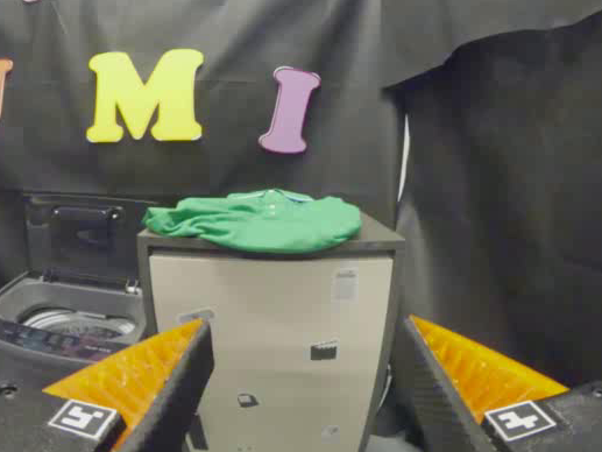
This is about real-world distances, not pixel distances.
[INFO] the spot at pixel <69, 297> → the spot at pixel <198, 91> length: 75cm.
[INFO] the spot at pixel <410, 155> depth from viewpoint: 110cm.
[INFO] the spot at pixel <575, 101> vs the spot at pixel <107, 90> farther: The spot at pixel <107, 90>.
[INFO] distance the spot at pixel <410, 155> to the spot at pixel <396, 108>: 17cm.
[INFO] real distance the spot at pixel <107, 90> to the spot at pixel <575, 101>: 118cm.
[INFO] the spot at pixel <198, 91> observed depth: 102cm.
